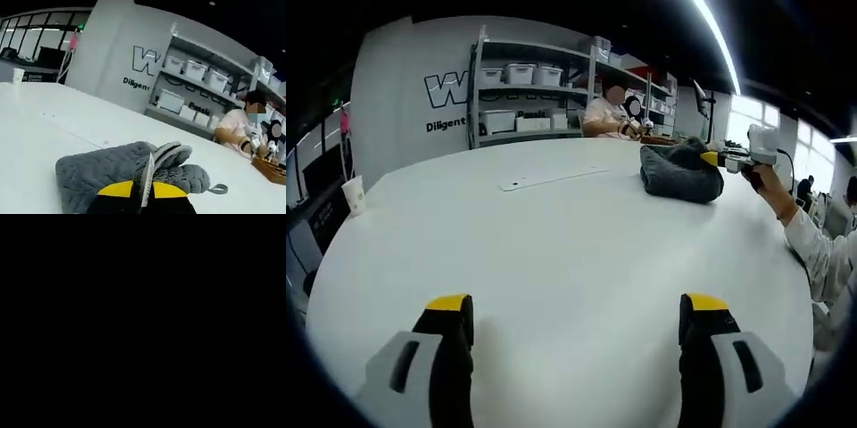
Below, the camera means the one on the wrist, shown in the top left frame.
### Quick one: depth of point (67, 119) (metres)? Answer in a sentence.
Point (67, 119) appears at a camera distance of 0.448 m.

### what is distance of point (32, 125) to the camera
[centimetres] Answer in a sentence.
From where the picture was taken, point (32, 125) is about 30.3 cm away.

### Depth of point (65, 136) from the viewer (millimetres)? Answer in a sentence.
The z-distance from the camera to point (65, 136) is 335 mm.

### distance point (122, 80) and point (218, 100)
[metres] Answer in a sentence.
The estimated distance from point (218, 100) to point (122, 80) is 1.884 m.

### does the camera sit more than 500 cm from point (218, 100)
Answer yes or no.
no

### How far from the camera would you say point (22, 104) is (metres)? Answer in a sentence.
From the lens, point (22, 104) is about 0.387 m away.

